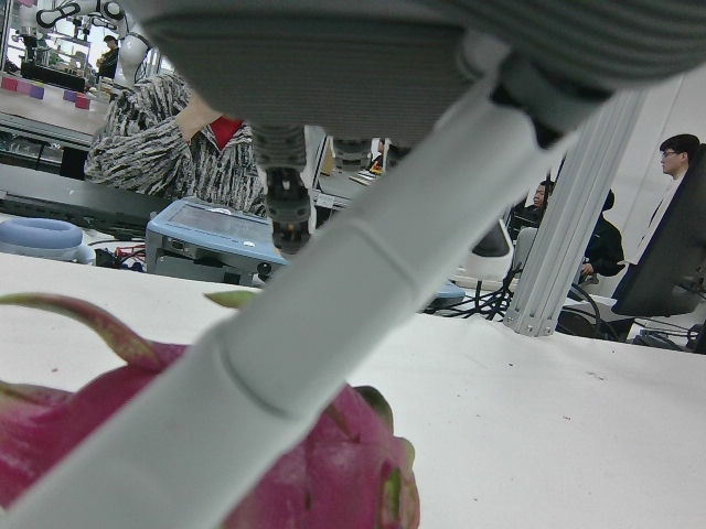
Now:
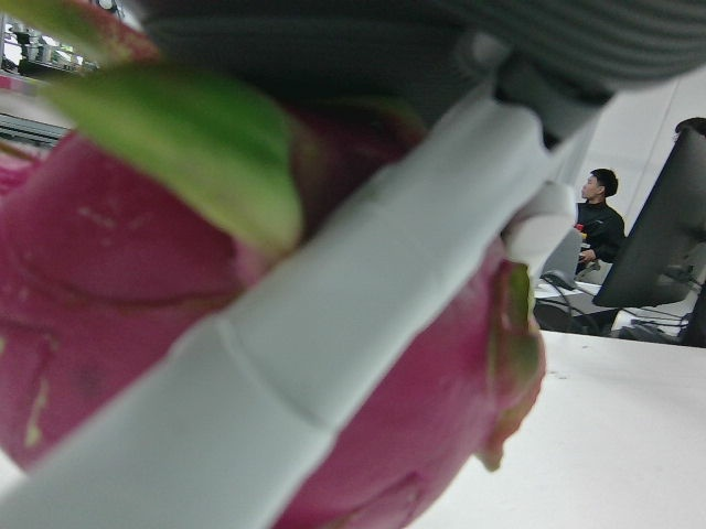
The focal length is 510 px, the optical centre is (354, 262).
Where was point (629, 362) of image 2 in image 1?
[655, 366]
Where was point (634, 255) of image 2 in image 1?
[652, 265]
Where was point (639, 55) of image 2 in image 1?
on the gripper
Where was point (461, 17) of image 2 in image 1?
on the gripper
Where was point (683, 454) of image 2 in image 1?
out of view
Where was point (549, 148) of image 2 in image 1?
on the gripper
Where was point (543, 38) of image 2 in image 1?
on the gripper
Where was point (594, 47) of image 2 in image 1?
on the gripper
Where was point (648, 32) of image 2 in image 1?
on the gripper
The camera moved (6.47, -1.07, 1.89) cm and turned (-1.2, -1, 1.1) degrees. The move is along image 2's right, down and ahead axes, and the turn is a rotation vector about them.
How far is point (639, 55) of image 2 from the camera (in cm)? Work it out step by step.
Match in image 1: it moves with the camera, so can't triangulate
Depth by eye ≈ 6.4 cm
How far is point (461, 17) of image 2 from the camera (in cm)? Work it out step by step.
Match in image 1: it moves with the camera, so can't triangulate
Depth by eye ≈ 6.9 cm
